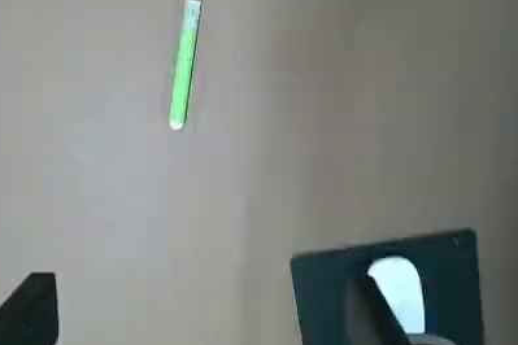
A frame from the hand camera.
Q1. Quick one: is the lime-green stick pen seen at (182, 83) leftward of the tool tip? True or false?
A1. true

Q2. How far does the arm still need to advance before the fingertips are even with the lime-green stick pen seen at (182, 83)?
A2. About 37.2 cm along the axis.

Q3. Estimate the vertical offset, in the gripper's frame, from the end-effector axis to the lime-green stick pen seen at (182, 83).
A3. You'd move 4.1 cm up.

